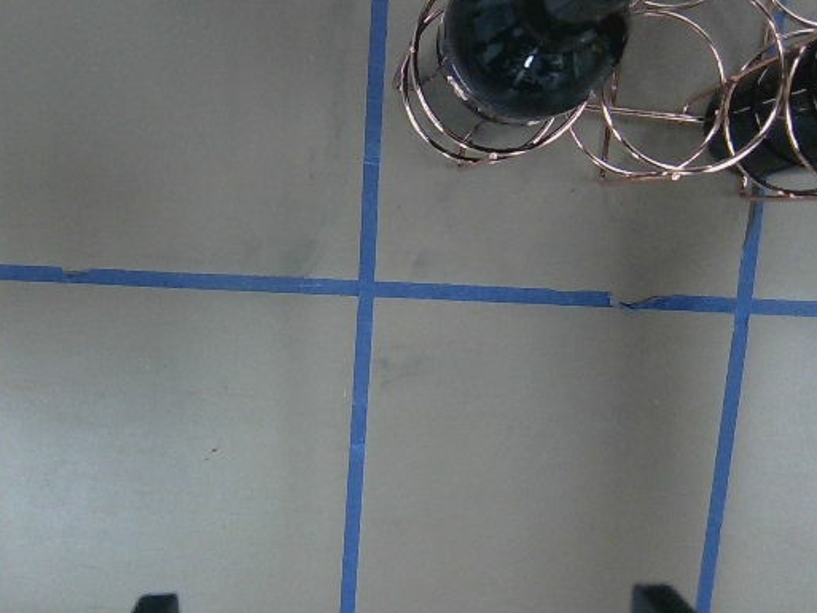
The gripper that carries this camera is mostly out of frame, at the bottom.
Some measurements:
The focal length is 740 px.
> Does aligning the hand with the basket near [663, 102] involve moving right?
yes
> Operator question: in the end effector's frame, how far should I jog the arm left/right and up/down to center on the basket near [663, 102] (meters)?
right by 0.179 meters / up by 0.171 meters
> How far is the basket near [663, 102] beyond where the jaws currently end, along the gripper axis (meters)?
~0.300 meters
